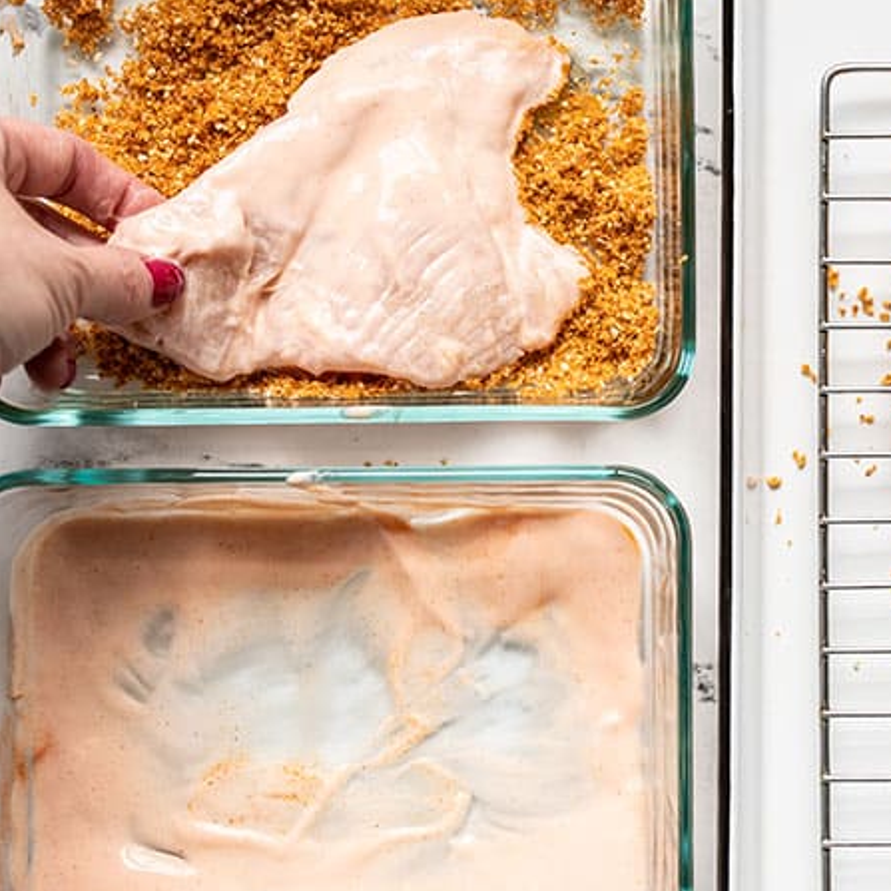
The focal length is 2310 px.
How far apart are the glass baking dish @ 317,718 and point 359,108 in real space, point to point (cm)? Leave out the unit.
18.2
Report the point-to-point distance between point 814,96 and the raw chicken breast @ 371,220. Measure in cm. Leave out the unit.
13.6
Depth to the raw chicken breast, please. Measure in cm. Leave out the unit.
67.8
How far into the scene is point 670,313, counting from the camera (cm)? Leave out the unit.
68.9
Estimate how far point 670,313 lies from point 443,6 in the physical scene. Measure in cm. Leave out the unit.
11.4
